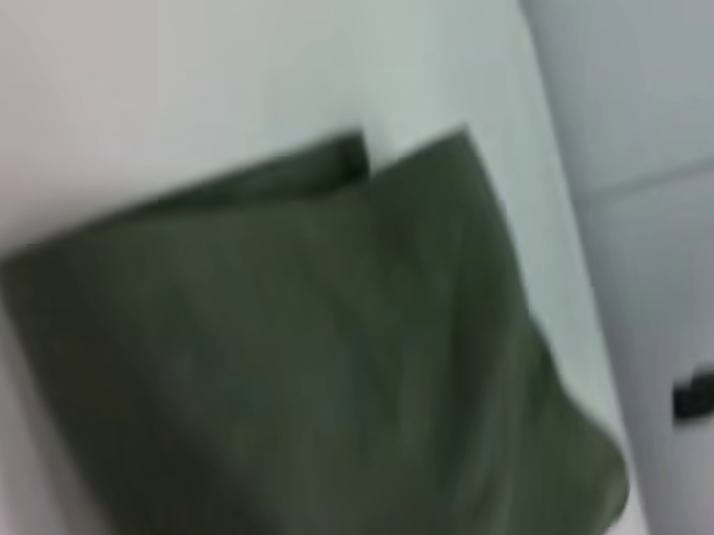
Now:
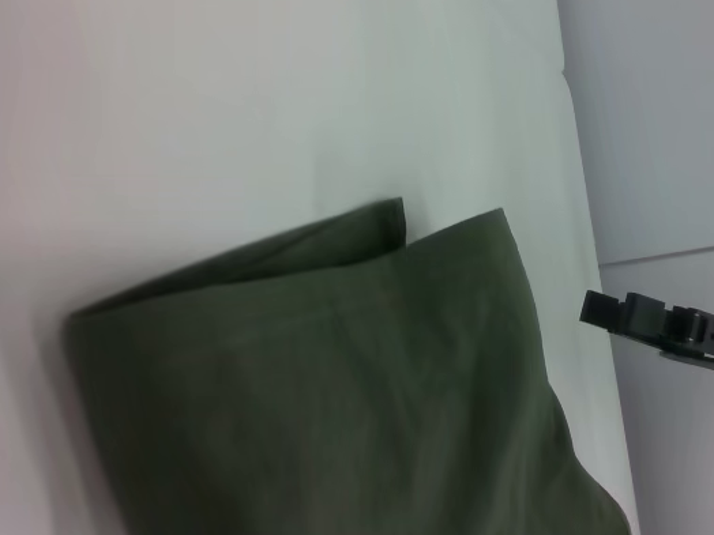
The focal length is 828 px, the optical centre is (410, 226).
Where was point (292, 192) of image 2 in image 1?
[244, 123]
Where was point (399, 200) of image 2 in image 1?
[360, 129]
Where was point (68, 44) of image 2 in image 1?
out of view
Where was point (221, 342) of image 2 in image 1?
[178, 272]
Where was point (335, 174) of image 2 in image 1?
[290, 105]
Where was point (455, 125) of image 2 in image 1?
[412, 57]
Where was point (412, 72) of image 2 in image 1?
[361, 0]
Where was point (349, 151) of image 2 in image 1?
[302, 81]
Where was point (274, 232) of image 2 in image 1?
[228, 164]
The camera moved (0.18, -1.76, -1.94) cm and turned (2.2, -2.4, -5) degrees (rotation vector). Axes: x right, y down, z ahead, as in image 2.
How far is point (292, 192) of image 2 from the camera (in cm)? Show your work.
Same point in image 1: (244, 123)
Lens distortion: small
With the camera's turn undone = (244, 123) rotated by (-2.2, 2.4, 5) degrees = (288, 143)
Parallax in y = 143 − 192 = -49 px
Pixels from centre = 143 − 226 = -83 px
Depth = (focal length × move down − pixels from centre × move ahead) / parallax = (828 × (-1.76) − (-83) × (-1.94)) / (-49) = (-1457.28 − 161.02) / (-49) = -1618.3 / (-49) = 33.0 cm
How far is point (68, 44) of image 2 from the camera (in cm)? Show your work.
Same point in image 1: out of view, so can't triangulate
Depth by eye ≈ 24.0 cm
